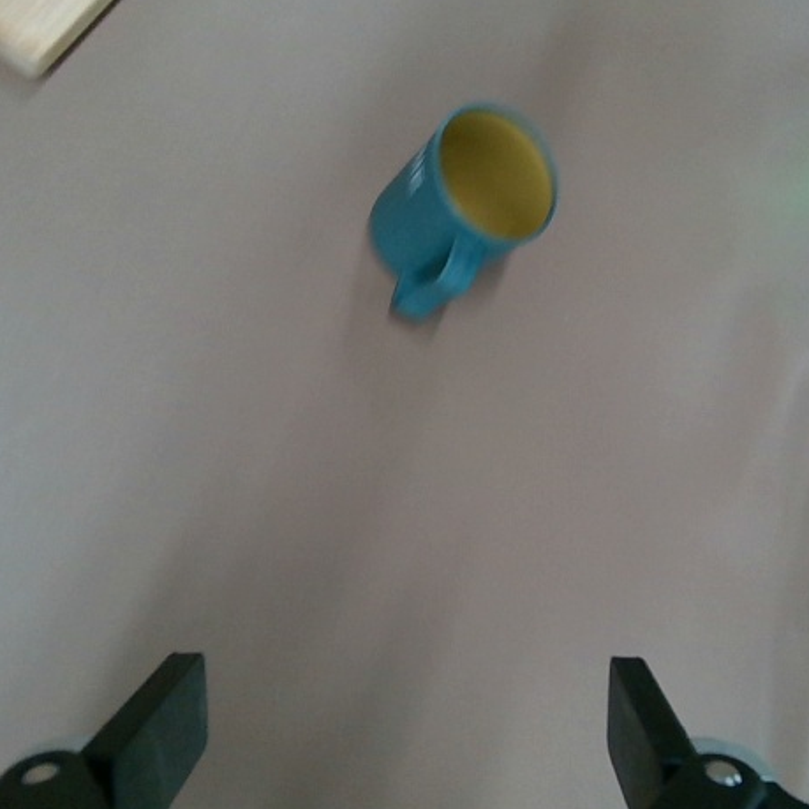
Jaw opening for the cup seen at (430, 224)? 0.072m
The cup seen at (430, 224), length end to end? 0.118m
